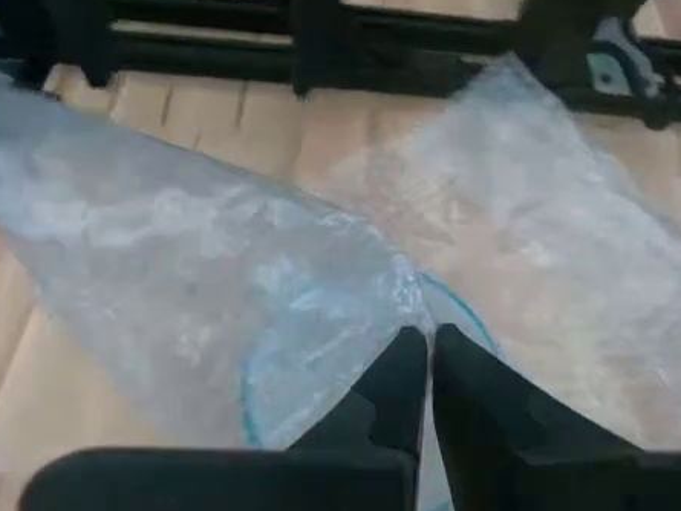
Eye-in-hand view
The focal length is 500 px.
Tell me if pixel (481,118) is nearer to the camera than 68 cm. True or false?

True.

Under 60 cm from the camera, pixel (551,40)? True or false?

True.

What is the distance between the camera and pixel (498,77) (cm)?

37.0

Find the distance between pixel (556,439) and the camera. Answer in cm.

5.7

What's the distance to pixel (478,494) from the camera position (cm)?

7.1

